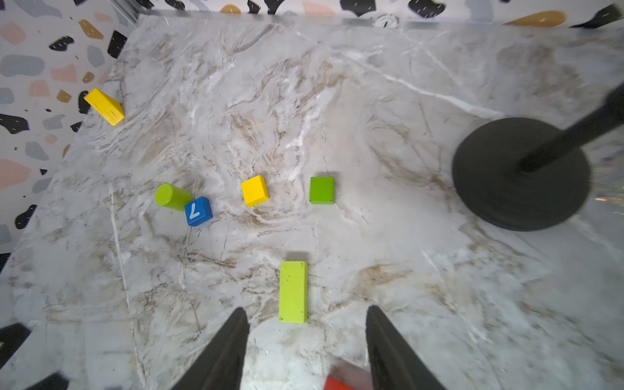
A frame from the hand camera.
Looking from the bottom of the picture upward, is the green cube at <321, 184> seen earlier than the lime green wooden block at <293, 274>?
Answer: no
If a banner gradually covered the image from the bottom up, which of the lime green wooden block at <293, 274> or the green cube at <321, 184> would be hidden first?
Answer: the lime green wooden block
